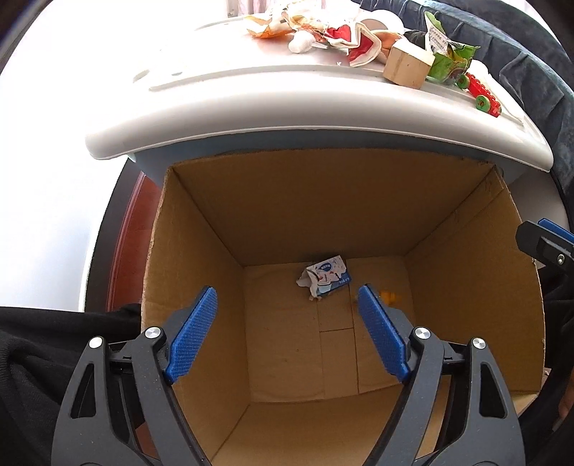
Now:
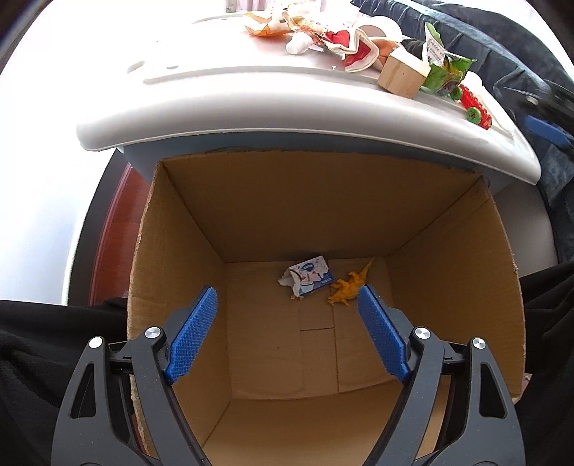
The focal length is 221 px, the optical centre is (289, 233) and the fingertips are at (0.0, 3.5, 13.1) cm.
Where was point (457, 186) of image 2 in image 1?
[471, 177]
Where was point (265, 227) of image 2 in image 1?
[280, 229]
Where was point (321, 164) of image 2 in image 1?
[331, 161]
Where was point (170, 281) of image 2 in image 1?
[185, 285]
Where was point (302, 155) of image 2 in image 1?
[312, 153]
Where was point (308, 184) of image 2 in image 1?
[320, 183]
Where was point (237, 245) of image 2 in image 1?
[253, 247]
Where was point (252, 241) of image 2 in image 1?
[268, 243]
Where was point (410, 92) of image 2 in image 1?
[417, 82]
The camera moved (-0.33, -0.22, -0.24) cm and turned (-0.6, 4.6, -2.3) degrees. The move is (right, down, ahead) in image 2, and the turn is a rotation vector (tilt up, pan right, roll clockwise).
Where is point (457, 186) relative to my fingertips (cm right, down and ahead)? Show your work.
In image 1: (471, 177)
Lens distortion: too large to triangulate
Estimated depth ~ 21.0 cm
Right of the camera ~ 20.8 cm
Down from the camera ~ -5.8 cm
From the fingertips = (right, down, depth) - fingertips = (20.8, -5.8, 21.0) - (0.0, 3.5, 13.1) = (20.8, -9.3, 7.9) cm
Between the fingers? no
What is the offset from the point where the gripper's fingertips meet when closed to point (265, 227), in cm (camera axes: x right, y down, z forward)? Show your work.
In image 1: (280, 229)
Lens distortion: small
Without the rotation = (280, 229) rotated by (0.6, -4.6, 2.3) degrees = (262, 226)
Disparity in x = 262 - 265 = -3 px, too small to triangulate
Estimated depth ~ 29.3 cm
Right of the camera = (x - centre x) * depth / focal length = (265 - 289) * 29.3 / 221 = -3.2 cm
Down from the camera = (y - centre y) * depth / focal length = (227 - 233) * 29.3 / 221 = -0.8 cm
From the fingertips = (right, down, depth) - fingertips = (-3.2, -0.8, 29.3) - (0.0, 3.5, 13.1) = (-3.2, -4.3, 16.2) cm
Between the fingers? no
